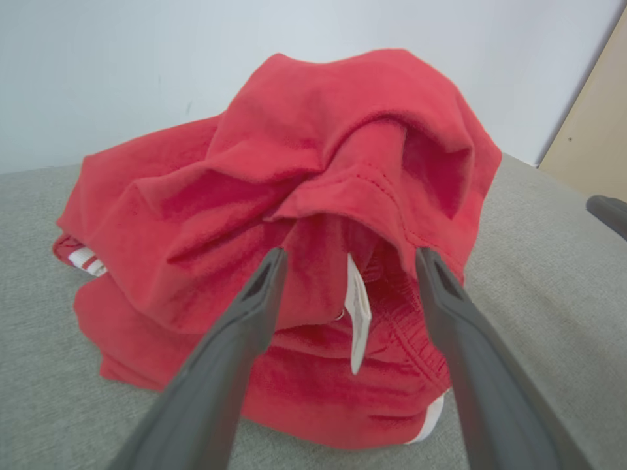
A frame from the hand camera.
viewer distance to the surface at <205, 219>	13.3 cm
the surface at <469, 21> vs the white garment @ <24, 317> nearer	not visible
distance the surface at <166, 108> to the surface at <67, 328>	39.9 cm
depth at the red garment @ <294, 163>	12.1 cm
